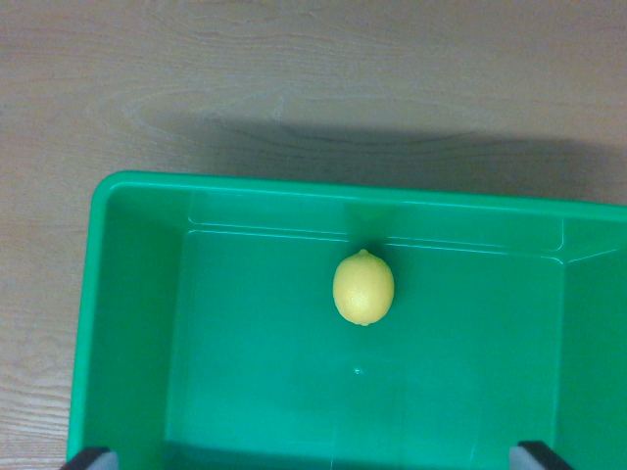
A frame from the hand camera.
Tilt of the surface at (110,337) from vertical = 9°
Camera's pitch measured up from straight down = 5°
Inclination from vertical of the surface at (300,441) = 89°
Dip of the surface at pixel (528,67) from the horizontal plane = 0°
